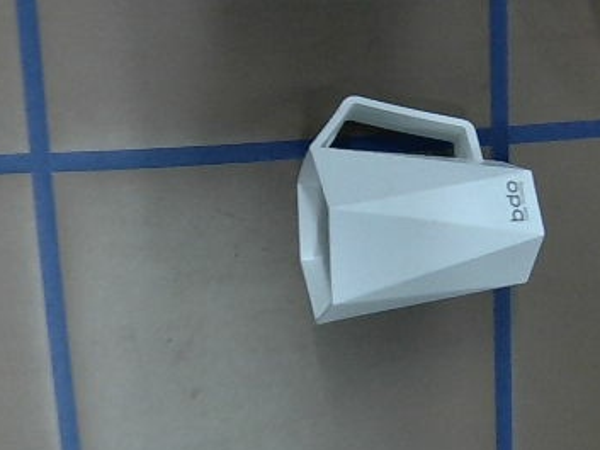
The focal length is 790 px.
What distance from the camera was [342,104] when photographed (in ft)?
1.27

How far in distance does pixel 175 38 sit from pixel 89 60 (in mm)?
43

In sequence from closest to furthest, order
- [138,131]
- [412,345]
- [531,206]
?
1. [531,206]
2. [138,131]
3. [412,345]

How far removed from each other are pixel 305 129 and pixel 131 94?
0.09 m

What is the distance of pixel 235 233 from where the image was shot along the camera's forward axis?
0.41 metres

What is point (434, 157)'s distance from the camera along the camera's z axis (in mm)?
384

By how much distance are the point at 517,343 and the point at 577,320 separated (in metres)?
0.04

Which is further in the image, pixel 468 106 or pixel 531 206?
pixel 468 106

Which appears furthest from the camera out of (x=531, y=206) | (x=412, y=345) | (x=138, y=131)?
(x=412, y=345)

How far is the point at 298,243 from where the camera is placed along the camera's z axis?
1.362ft

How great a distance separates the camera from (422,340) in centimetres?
43.2

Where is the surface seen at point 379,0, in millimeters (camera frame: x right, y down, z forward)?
(41, -115, 403)

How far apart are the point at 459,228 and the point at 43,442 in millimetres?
243

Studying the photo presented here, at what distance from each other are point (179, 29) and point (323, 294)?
0.15m

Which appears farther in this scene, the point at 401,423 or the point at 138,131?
the point at 401,423

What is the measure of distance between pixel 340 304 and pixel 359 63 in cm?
13.3

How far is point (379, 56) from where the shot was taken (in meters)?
0.41

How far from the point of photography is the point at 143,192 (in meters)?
0.40

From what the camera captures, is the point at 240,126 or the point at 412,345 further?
the point at 412,345

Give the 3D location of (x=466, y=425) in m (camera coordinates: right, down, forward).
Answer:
(0.095, 0.114, 0.443)

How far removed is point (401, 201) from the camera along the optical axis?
0.35m

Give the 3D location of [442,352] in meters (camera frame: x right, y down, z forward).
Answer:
(0.080, 0.071, 0.435)

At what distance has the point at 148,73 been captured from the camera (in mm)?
393
